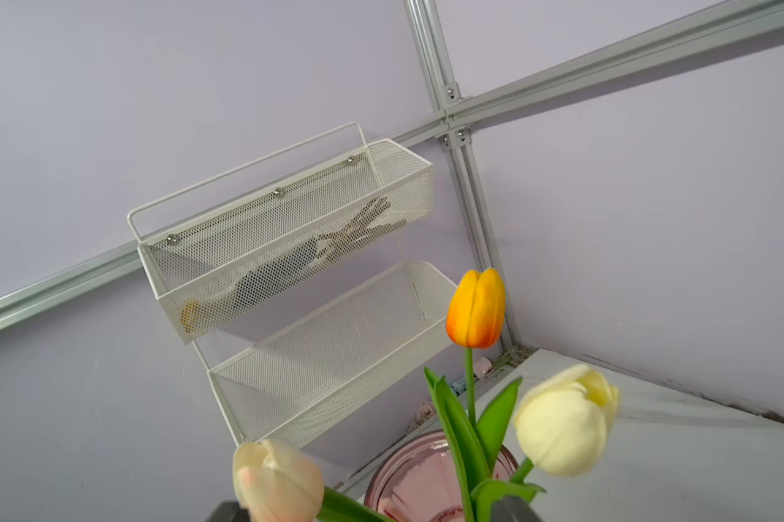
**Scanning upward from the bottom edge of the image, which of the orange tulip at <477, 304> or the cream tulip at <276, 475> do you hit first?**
the cream tulip

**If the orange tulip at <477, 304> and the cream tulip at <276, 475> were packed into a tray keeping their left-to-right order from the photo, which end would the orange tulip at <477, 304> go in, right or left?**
right

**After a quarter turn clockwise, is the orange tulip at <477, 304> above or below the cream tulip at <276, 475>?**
below

